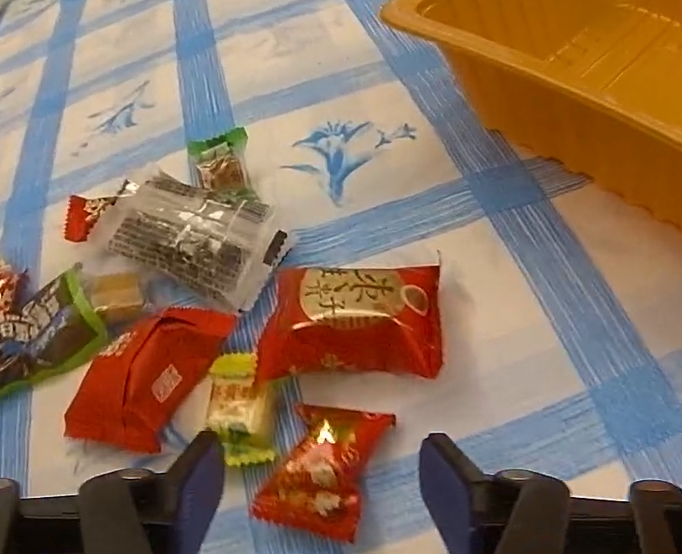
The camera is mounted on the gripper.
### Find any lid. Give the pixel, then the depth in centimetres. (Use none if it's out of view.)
none

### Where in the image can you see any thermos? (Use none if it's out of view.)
none

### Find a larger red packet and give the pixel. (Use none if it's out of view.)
[364, 325]

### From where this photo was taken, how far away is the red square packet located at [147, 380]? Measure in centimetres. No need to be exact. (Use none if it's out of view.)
21 centimeters

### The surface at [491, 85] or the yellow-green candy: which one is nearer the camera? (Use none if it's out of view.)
The yellow-green candy

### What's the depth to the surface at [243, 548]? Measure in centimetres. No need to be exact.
19 centimeters

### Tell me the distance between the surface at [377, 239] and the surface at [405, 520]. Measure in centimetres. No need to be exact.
12 centimeters

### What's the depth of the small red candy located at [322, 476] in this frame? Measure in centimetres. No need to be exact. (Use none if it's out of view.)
18 centimeters

